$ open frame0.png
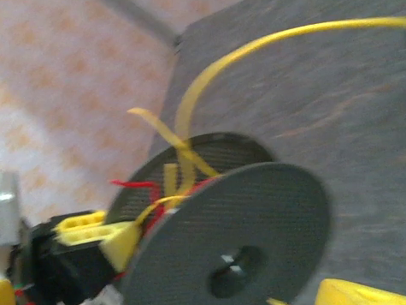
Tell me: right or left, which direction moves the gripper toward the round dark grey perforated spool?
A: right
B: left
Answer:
A
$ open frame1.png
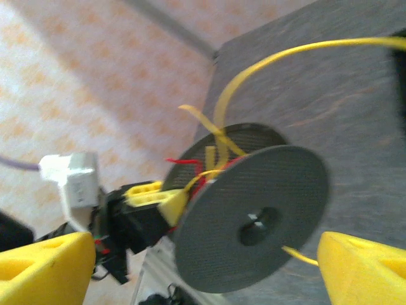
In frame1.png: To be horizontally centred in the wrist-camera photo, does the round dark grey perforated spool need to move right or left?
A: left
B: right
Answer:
A
